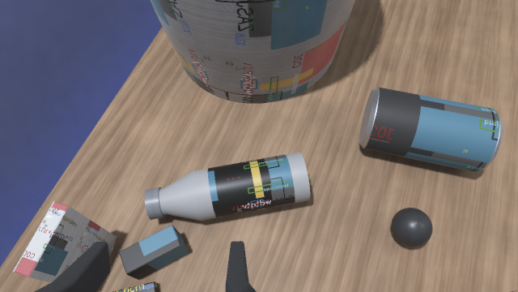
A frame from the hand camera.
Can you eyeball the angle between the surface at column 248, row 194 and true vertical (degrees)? 51
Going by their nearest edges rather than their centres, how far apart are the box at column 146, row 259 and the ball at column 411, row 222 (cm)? 19.8
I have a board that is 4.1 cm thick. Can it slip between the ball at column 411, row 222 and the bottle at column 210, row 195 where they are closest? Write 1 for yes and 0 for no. 1
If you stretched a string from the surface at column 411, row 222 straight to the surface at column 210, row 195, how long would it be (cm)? 18.5
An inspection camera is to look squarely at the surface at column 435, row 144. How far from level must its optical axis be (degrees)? 33
